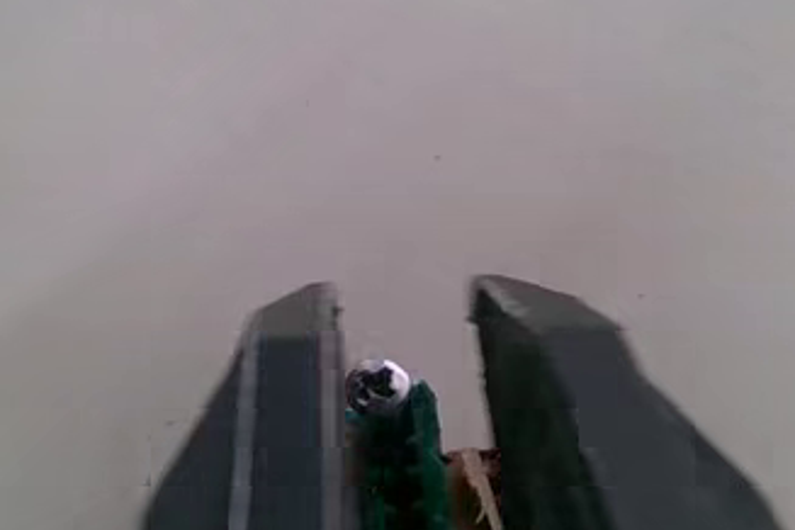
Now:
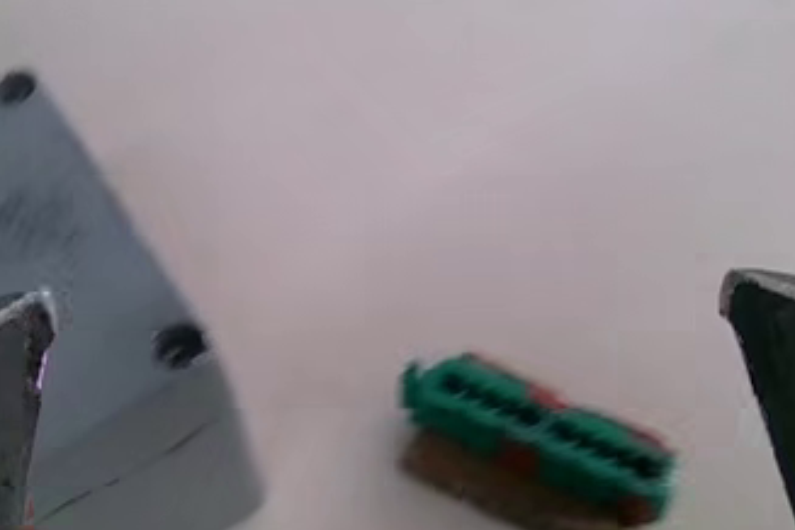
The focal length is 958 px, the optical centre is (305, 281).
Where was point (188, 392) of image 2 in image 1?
out of view
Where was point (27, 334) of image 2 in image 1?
on the gripper
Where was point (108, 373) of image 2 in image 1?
out of view
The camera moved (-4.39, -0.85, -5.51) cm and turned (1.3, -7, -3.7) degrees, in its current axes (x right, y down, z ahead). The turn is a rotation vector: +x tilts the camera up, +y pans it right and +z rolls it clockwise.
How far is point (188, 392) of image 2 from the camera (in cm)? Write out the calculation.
In image 1: out of view, so can't triangulate
Depth: about 13.6 cm
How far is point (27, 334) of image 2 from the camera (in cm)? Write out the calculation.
In image 1: it moves with the camera, so can't triangulate
Depth: about 9.3 cm
